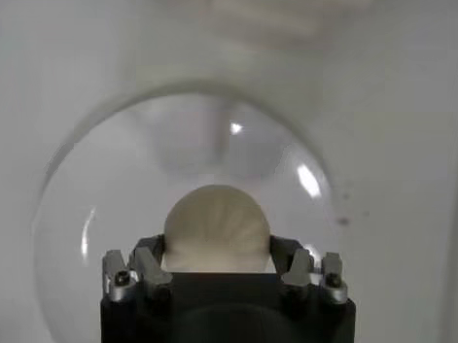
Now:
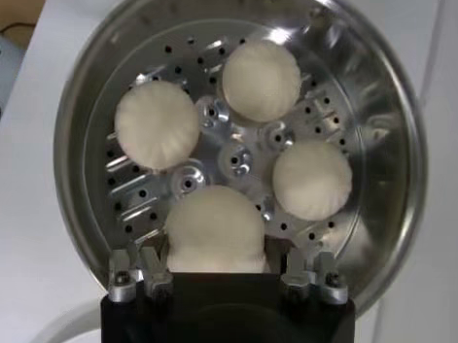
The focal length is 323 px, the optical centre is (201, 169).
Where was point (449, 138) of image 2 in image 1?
out of view
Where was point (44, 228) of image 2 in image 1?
[58, 2]
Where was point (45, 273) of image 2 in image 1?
[69, 58]
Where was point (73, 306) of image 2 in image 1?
[112, 97]
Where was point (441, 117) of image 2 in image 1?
out of view
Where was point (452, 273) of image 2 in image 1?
out of view
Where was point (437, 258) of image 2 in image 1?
out of view
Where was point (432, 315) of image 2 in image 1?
out of view
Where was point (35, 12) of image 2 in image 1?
out of view
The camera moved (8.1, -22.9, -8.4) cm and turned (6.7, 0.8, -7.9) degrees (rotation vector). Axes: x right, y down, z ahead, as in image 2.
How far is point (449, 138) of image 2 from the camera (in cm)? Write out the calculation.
Match in image 1: out of view, so can't triangulate
Estimated depth ≈ 53.9 cm
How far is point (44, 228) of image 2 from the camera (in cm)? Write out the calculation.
Match in image 1: (58, 2)
Lens distortion: small
Without the rotation = (58, 2) rotated by (-6.7, -0.8, 7.9) degrees = (81, 29)
Parallax in y = 29 - 228 = -199 px
Pixels from centre = 29 - 169 = -140 px
Depth = (focal length * move down - pixels from centre * move ahead) / parallax = (323 * (-22.9) - (-140) * (-8.4)) / (-199) = (-7396.7 - 1176) / (-199) = -8572.7 / (-199) = 43.1 cm
